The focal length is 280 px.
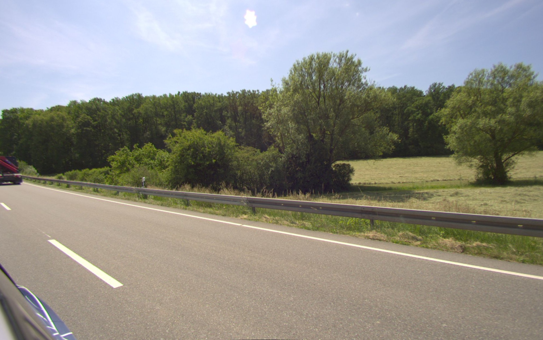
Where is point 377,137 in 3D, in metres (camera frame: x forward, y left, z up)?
(29.35, -11.44, 3.17)

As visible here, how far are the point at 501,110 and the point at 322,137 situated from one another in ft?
61.3

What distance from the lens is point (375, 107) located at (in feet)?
90.0

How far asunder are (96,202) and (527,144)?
1528 inches

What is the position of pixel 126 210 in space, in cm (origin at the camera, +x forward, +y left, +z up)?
(1131, 563, -161)

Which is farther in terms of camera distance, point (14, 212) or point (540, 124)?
point (540, 124)

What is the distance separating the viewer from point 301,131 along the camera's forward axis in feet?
99.3

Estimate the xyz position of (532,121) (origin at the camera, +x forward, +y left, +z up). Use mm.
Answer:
(29558, -27729, 4779)

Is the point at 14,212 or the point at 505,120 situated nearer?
the point at 14,212

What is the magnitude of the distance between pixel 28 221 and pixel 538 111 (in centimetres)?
3681

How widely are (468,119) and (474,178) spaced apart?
9.75 meters

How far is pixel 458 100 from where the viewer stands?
29.5 m

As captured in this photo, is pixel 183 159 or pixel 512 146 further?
pixel 512 146

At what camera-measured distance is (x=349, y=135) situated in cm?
3100

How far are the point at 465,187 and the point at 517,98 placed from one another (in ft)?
34.2

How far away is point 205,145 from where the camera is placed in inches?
1003

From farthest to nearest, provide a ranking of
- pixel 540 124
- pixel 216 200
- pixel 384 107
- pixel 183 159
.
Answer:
pixel 540 124 > pixel 384 107 > pixel 183 159 > pixel 216 200

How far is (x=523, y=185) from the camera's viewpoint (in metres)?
27.8

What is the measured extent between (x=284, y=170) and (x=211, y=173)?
24.6 feet

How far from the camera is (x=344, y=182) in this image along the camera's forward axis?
29961 millimetres

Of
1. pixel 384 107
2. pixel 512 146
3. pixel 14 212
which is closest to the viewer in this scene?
pixel 14 212

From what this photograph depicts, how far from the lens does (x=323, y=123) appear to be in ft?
88.9

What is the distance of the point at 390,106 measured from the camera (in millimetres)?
25593
